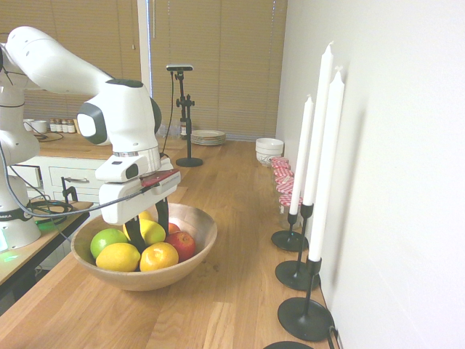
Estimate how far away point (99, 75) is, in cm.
68.7
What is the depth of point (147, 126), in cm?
53.8
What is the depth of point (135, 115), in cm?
51.8
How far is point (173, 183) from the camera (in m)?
0.663
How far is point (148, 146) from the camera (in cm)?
54.4
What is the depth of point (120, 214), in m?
0.516
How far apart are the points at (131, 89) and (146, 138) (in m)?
0.091
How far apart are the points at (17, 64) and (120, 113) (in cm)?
36.0
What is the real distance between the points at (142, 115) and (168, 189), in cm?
18.9
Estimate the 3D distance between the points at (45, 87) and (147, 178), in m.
0.357
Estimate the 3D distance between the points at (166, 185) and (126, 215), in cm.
13.2
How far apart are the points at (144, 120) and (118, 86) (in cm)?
7.1
